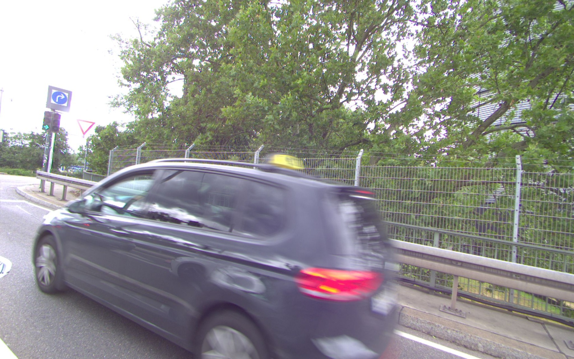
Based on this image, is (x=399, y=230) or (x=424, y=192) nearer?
(x=399, y=230)

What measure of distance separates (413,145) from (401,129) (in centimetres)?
51

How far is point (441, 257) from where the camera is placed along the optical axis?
4013mm

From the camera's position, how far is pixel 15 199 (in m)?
10.2

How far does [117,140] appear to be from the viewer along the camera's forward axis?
15.3 metres

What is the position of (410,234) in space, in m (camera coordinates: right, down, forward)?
(0.82, 0.30, 1.99)

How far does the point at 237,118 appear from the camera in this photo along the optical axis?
864cm

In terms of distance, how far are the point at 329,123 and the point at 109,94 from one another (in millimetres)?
17801

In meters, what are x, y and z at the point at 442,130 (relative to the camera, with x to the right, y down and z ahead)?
(3.77, -1.34, 7.19)

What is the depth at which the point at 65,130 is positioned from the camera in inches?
1728

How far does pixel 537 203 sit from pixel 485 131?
7.81ft

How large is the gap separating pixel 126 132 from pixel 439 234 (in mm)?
18136

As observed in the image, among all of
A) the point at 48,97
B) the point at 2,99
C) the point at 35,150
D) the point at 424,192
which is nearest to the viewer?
the point at 424,192

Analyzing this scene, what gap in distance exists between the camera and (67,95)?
13963 millimetres

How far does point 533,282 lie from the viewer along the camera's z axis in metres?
3.55

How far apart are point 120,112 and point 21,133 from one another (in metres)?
39.3

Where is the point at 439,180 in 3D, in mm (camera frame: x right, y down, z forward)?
(2777, -123, 5436)

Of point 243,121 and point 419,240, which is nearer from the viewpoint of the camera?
point 419,240

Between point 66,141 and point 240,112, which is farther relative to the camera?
point 66,141

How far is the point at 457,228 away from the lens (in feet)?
17.7

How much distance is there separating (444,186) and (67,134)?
53062mm

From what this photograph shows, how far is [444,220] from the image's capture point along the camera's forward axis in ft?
18.4

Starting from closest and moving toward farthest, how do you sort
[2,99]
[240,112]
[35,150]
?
1. [240,112]
2. [2,99]
3. [35,150]
